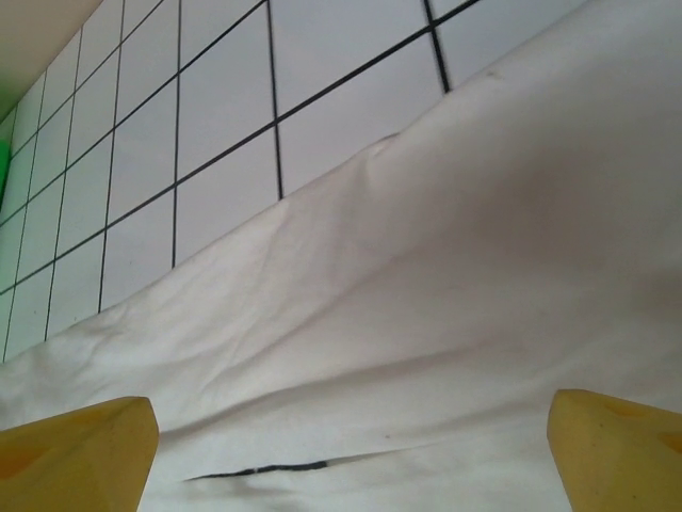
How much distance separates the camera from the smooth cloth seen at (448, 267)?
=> 16.4 cm.
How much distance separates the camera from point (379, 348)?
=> 17.5 cm.
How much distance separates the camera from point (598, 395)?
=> 8.4 cm.
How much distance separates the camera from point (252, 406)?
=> 20.9 cm.
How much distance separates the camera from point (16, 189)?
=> 52.6 cm.
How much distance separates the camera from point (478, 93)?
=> 17.1 cm.
